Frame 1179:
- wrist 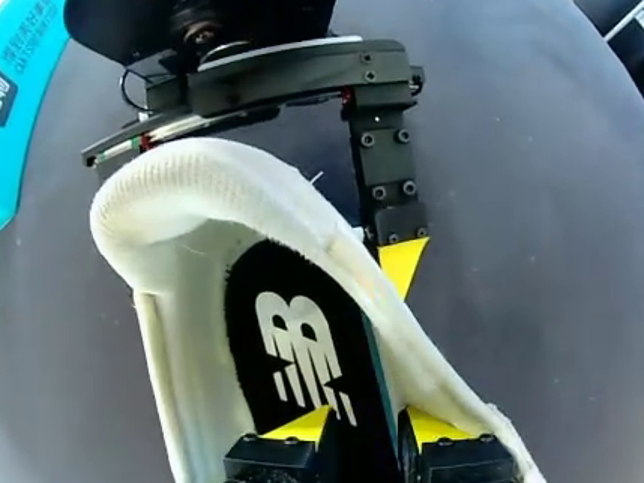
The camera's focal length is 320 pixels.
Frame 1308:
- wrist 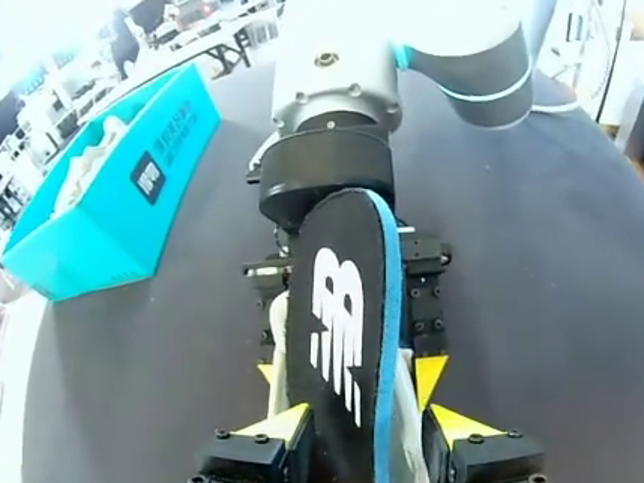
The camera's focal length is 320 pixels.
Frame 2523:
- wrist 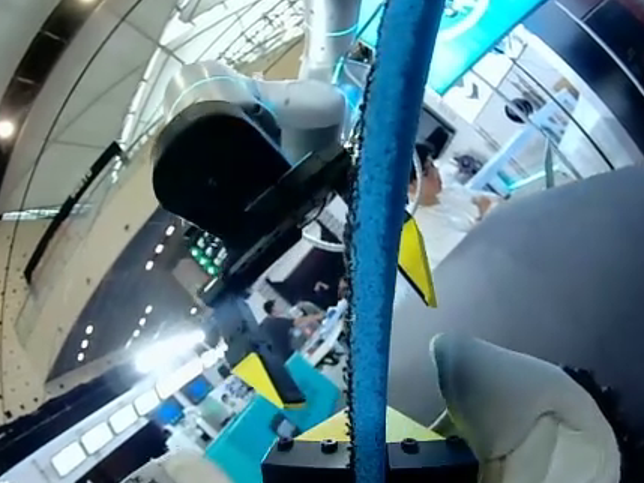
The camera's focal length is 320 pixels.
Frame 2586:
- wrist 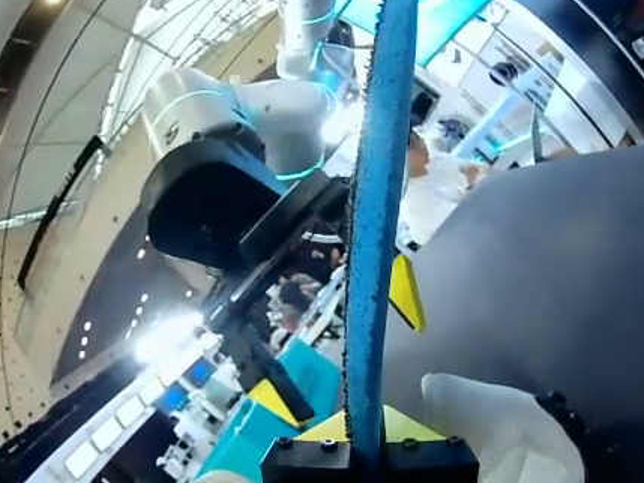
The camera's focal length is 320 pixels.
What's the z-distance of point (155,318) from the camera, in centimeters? approximately 564.8 centimetres
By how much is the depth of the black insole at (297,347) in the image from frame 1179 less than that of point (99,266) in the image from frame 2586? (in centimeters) 476.3 centimetres
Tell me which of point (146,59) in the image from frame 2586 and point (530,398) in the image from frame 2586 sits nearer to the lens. point (530,398) in the image from frame 2586
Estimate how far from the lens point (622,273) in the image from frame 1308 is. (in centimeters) approximately 20.0 centimetres
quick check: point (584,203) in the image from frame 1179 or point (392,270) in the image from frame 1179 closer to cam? point (392,270) in the image from frame 1179
